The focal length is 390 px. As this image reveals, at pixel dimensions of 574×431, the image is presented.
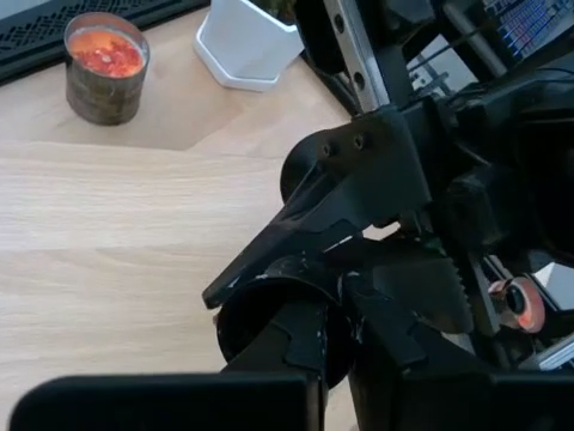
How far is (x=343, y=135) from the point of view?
0.13 meters

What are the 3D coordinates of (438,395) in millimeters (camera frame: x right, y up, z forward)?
(18, -21, 45)

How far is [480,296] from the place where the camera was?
13.4cm

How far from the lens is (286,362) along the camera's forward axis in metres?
0.06

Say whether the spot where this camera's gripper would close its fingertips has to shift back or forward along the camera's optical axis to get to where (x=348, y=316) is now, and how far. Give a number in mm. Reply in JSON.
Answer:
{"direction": "back", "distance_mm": 25}

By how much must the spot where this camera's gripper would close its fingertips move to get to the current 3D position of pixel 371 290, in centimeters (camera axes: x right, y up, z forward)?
(0.9, 0.2, -1.6)

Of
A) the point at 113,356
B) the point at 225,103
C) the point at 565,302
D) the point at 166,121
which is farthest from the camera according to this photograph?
the point at 565,302

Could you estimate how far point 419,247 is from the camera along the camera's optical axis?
130 millimetres

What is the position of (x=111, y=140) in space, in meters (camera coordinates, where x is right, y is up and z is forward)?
(-0.194, 0.083, 0.430)

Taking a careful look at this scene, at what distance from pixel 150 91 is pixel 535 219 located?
0.45 m

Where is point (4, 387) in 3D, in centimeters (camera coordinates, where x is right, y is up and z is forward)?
(-15.7, -9.6, 21.3)

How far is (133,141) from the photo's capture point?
17.31 inches

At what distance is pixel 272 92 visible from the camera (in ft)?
1.82

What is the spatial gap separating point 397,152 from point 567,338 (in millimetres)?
650

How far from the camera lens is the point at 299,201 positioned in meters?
0.14

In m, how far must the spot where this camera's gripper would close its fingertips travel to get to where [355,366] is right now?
0.03

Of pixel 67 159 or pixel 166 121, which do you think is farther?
pixel 166 121

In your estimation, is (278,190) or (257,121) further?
(257,121)

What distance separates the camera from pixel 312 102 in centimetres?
58.6

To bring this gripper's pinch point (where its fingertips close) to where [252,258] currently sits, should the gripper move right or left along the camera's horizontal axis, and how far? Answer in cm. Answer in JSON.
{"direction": "left", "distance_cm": 2.2}

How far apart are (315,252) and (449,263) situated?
1.62 inches

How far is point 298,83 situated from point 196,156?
12.85 inches

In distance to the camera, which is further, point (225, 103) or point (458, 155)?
point (225, 103)

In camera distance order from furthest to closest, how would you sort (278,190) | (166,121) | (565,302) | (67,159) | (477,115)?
(565,302), (166,121), (278,190), (67,159), (477,115)

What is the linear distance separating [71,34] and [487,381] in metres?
0.44

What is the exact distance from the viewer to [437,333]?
6.9 cm

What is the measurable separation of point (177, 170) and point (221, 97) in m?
0.25
